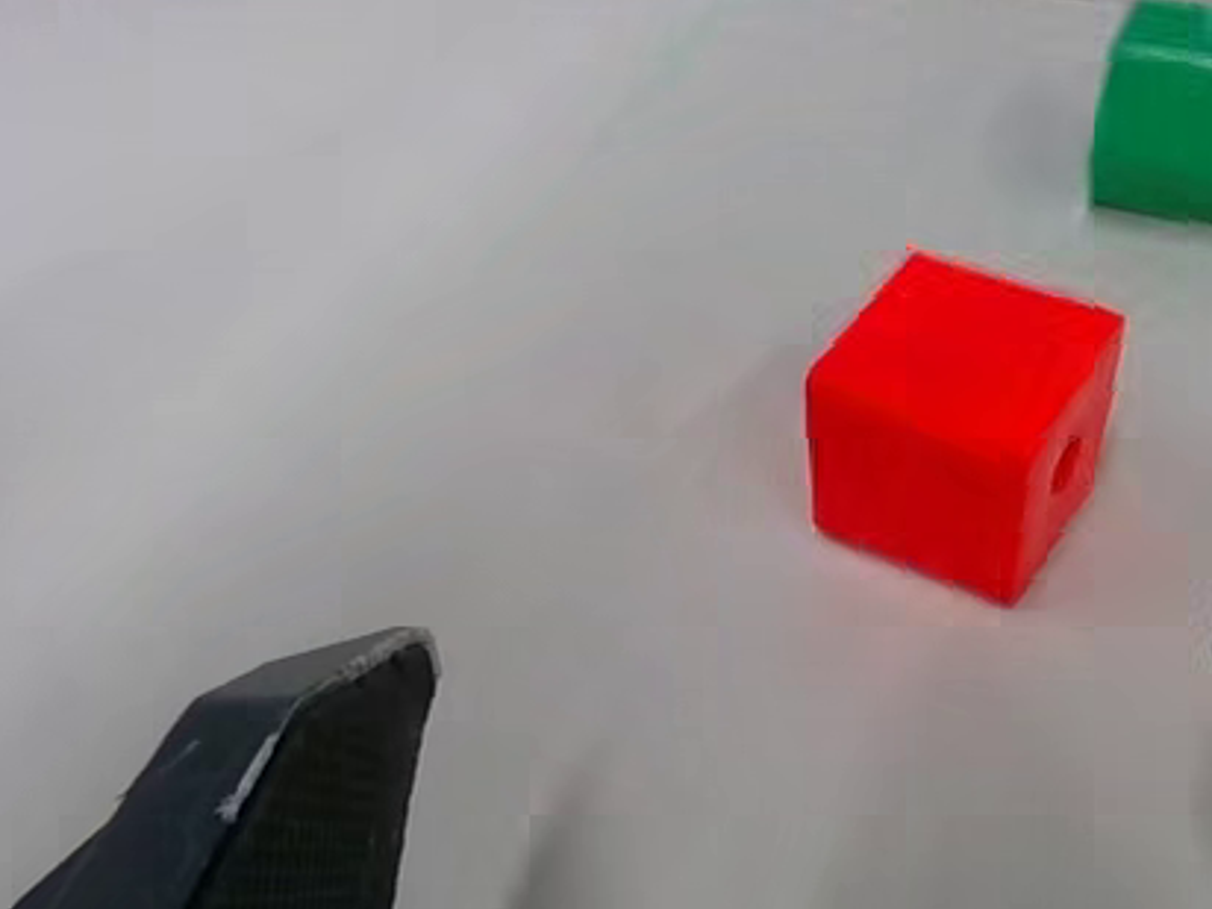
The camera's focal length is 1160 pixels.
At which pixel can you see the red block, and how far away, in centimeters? <966, 422>, 13.4 centimeters
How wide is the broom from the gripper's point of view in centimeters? I can't find the broom in this picture.
